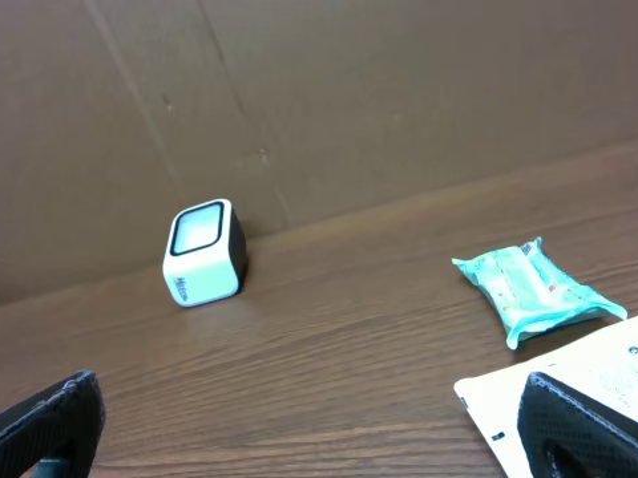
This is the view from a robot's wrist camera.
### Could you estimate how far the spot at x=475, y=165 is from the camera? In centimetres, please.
59.3

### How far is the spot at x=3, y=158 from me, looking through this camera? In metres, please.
0.672

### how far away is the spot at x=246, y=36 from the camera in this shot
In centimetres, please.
54.9

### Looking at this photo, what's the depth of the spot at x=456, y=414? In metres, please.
0.290

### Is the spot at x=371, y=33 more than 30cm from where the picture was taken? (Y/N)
Y

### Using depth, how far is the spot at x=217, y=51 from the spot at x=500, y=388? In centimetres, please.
51.1

